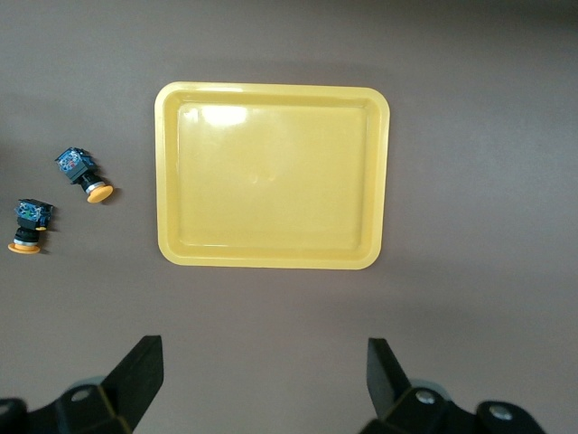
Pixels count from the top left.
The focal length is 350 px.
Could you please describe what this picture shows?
A yellow rectangular tray lies on a plain grey surface, with two small objects with blue circuit boards and orange round ends to its left and two black gripper fingers at the bottom edge.
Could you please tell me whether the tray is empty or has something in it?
The tray is empty.
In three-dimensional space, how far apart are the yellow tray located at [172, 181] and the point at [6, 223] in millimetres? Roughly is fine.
274 millimeters
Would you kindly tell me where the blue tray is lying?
The tray is yellow, not blue; it's on a grey surface.
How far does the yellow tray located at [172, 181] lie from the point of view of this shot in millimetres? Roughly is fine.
525 millimeters
